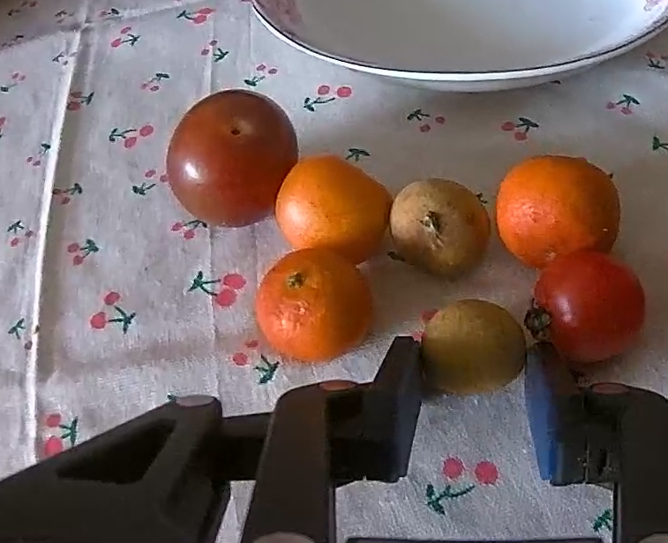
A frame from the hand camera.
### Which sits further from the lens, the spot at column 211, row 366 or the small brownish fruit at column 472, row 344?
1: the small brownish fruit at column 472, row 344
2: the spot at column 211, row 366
2

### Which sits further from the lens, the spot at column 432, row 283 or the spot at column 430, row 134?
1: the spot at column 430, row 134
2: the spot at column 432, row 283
1

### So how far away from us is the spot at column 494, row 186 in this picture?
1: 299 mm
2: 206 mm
2

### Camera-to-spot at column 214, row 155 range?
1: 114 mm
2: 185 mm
2

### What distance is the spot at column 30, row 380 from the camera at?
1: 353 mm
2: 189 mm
2

